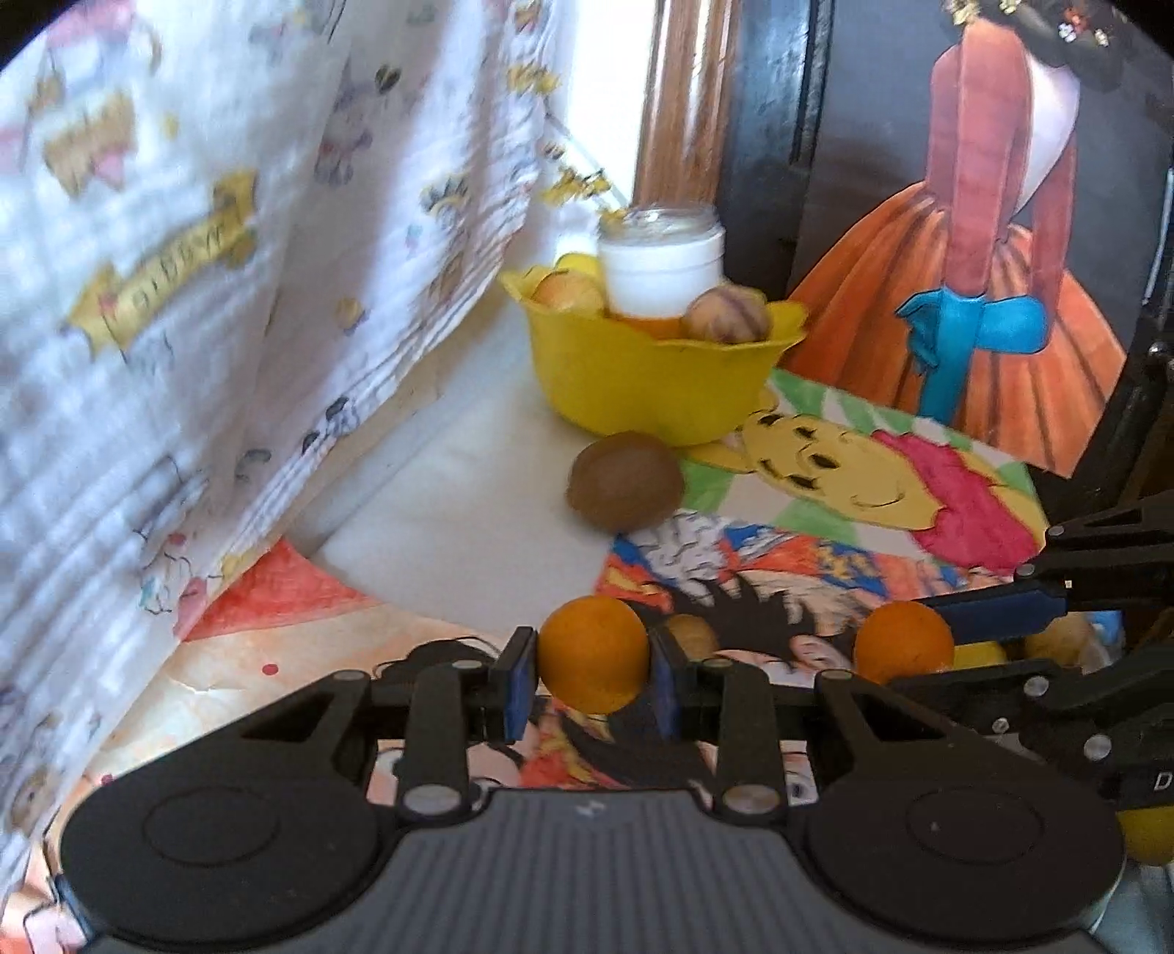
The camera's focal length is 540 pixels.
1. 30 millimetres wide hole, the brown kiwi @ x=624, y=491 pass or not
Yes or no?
no
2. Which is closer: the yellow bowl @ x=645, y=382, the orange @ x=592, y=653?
orange
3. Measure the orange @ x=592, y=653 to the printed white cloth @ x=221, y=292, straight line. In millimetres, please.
146
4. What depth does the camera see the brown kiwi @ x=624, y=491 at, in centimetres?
28.3
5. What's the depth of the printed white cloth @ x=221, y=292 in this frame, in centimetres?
12.1
